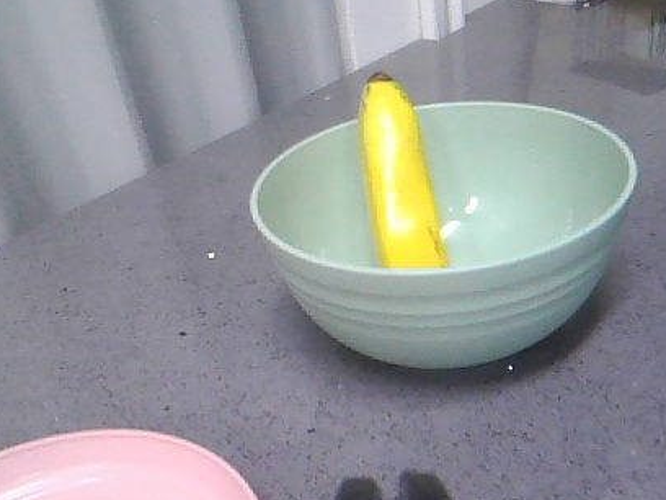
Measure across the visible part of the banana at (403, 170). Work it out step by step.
Real span: about 3.5 cm
Edge pixels: (367, 179), (426, 166)
Apparent span = sqrt((426 - 367)^2 + (179 - 166)^2) = 60 px
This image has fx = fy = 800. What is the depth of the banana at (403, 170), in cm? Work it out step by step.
Distance = focal length * real span / apparent span = 800 * 3.5 / 60 = 46.7 cm
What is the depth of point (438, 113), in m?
0.501
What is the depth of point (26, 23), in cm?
60.8
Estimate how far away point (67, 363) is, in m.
0.474
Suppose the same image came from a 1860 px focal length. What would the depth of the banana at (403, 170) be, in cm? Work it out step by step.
Distance = focal length * real span / apparent span = 1860 * 3.5 / 60 = 108.5 cm
